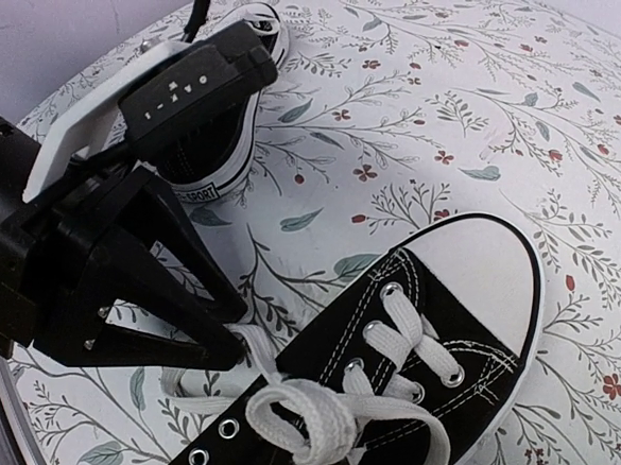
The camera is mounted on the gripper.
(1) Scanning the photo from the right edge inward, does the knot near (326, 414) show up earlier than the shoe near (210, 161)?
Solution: Yes
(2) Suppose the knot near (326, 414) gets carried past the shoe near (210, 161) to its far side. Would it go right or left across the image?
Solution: Left
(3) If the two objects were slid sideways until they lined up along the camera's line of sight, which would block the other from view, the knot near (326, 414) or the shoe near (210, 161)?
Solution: The knot
